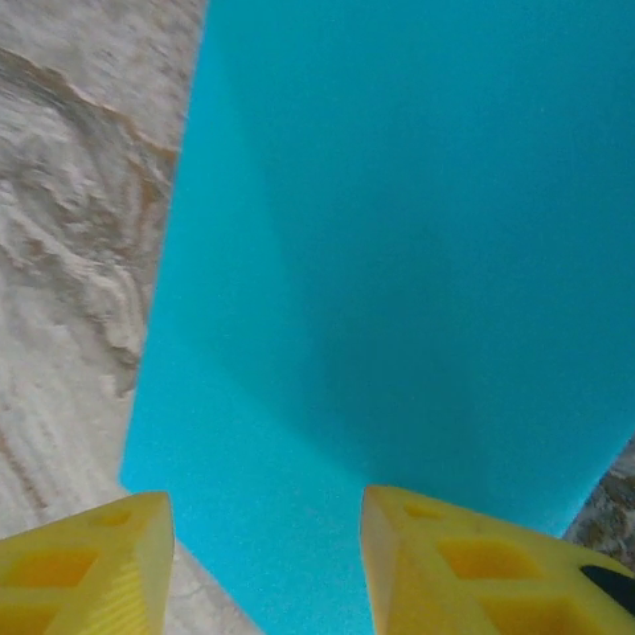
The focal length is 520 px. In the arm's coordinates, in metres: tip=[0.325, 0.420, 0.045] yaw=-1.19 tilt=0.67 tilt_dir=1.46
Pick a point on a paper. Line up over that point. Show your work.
Paper: pixel (420, 265)
Where the gripper would land: (315, 477)
Offset right in the picture ≈ 0.022 m
Offset up in the picture ≈ 0.044 m
Picture right, in the arm's axes = (cos(yaw), sin(yaw)) = (cos(-1.19), sin(-1.19)) = (0.372, -0.928)
Picture up, in the arm's axes = (-sin(yaw), cos(yaw)) = (0.928, 0.372)
Move = offset right * picture right + offset up * picture up = 0.022 * (0.372, -0.928) + 0.044 * (0.928, 0.372) = (0.049, -0.004) m
Goal = tip + move = (0.325, 0.420) + (0.049, -0.004) = (0.374, 0.416) m
Distance to move = sqrt(0.049^2 + (-0.004)^2) = 0.049 m
Lined up before the move (within 0.02 m)? 0.049 >= 0.02, so no
